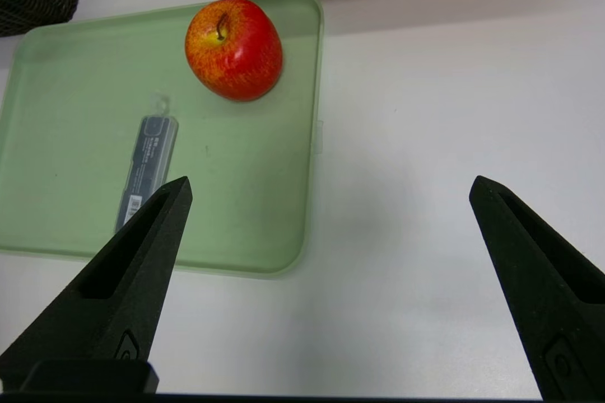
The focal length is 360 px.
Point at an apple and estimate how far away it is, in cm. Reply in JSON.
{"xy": [234, 48], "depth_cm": 28.2}
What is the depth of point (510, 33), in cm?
29.8
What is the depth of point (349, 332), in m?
0.283
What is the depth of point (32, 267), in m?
0.380
